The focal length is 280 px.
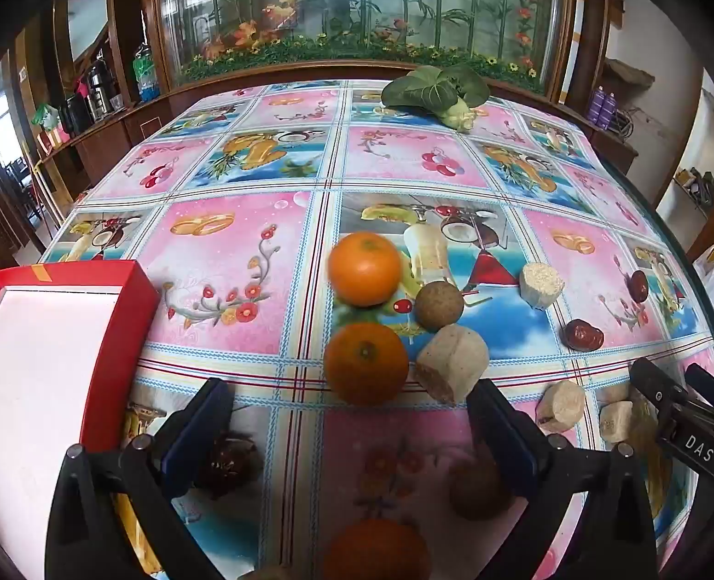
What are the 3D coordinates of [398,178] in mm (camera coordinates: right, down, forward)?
(33, -88, 212)

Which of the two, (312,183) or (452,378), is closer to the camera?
(452,378)

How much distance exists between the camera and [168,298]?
0.450 feet

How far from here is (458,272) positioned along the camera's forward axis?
15.4cm

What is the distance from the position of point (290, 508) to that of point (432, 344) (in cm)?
8.4

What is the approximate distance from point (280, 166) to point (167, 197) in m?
0.107

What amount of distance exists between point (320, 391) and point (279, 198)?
0.464 ft

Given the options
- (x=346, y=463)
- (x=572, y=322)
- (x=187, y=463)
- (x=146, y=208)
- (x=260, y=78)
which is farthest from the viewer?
(x=260, y=78)

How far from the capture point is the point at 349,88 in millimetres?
368

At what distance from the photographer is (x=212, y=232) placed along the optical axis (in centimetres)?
17.1

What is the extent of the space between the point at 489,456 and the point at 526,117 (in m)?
0.518

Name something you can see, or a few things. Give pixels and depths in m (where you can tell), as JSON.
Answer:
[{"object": "red date", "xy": [583, 335], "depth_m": 0.114}, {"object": "brown round fruit", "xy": [438, 306], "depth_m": 0.117}, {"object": "red box", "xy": [54, 356]}, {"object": "bok choy", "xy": [438, 94], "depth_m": 0.280}, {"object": "beige chunk", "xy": [451, 363], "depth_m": 0.096}]

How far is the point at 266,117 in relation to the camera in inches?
12.62

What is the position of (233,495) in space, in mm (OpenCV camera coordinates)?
(-47, 79, 80)

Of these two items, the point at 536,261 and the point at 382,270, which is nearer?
the point at 382,270

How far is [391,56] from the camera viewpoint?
0.863 m

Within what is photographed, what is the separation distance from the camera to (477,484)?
0.084 meters

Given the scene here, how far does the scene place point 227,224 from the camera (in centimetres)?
17.5
